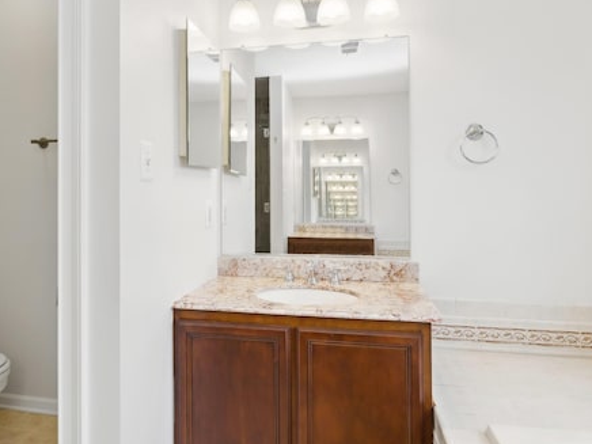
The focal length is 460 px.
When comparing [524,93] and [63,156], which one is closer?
[63,156]

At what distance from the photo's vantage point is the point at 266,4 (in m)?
2.21

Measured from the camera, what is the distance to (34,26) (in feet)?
8.02

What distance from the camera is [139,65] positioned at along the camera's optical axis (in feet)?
4.55

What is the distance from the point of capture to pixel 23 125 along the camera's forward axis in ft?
8.21

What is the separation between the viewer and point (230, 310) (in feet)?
5.41

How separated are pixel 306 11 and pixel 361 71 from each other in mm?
393

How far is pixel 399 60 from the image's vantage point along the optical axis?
211 centimetres

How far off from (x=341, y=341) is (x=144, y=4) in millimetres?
1282

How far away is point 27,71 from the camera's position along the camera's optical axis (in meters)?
2.47

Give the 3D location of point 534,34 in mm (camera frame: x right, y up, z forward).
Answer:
(1004, 796, 2009)

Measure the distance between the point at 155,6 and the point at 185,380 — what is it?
52.1 inches

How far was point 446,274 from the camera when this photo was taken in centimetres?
214

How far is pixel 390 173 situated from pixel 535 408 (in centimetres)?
105

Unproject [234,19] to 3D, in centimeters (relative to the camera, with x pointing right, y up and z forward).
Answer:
(-29, 94, 210)

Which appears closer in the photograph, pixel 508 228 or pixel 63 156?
pixel 63 156

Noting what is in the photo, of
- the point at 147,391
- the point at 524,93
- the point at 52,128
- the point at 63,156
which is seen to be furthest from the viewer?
the point at 52,128

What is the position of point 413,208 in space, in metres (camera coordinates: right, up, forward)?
(0.53, 0.06, 2.14)

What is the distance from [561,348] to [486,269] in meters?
0.42

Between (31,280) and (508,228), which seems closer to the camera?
(508,228)

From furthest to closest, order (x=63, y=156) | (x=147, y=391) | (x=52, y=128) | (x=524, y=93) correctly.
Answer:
(x=52, y=128) > (x=524, y=93) > (x=147, y=391) > (x=63, y=156)

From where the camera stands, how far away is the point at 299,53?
2170mm

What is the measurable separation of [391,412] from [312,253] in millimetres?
835
